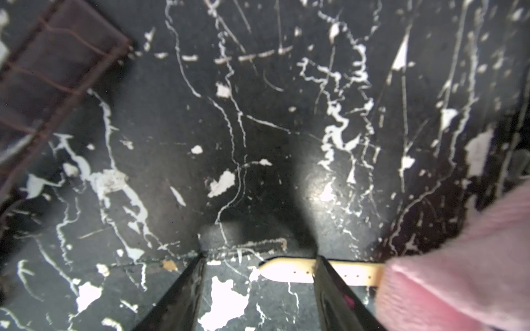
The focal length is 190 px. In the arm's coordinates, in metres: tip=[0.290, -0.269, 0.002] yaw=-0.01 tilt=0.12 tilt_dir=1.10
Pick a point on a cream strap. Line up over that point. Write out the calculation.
Cream strap: pixel (289, 273)
Where the gripper would land: (260, 256)
Error right in the image ≈ 0.016 m
Error up in the image ≈ -0.011 m
Image right, in the arm's axes = (cos(yaw), sin(yaw)) = (cos(-0.01), sin(-0.01)) = (1.000, -0.010)
Image up, in the arm's axes = (-sin(yaw), cos(yaw)) = (0.010, 1.000)
Move = error right · image right + error up · image up = 0.016 · (1.000, -0.010) + (-0.011) · (0.010, 1.000) = (0.016, -0.011) m
Goal = tip + move = (0.290, -0.269) + (0.016, -0.011) = (0.306, -0.280) m
Length of the move = √(0.016² + (-0.011)²) = 0.019 m
Lined up already (within 0.02 m)? 0.019 < 0.02, so yes
